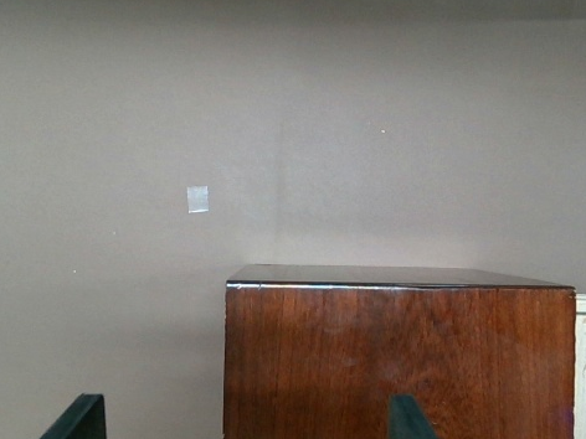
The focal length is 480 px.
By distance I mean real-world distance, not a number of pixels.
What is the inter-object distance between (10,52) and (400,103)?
46.2cm

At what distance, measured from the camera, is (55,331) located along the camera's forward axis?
545mm

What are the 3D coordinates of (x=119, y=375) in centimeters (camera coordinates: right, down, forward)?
(-20.0, 18.0, 54.5)

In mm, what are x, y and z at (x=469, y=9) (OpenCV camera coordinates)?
(209, -249, 576)

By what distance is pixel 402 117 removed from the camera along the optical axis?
56.8 cm

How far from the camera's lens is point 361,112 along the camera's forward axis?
1.860 ft

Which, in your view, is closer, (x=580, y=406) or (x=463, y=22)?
(x=580, y=406)

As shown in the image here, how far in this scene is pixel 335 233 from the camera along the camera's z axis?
0.560 meters

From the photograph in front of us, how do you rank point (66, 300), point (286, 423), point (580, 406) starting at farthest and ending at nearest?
point (66, 300)
point (580, 406)
point (286, 423)

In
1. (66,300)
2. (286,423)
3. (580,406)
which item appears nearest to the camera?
(286,423)

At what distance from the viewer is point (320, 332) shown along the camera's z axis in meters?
0.346

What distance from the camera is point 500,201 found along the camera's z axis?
0.568 meters

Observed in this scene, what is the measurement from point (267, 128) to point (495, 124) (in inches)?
10.55

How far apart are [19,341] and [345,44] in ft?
1.692

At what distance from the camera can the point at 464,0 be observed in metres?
0.577

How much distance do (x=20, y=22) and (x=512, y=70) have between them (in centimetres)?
58.3

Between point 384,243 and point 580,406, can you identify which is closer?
point 580,406

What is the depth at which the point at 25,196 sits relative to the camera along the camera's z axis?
550 mm

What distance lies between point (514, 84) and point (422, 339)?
0.373m

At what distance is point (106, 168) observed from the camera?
0.555m

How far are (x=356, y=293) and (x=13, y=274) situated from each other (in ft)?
1.382

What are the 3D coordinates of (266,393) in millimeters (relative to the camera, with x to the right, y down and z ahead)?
(-19, 126, 343)

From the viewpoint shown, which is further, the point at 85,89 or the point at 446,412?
the point at 85,89
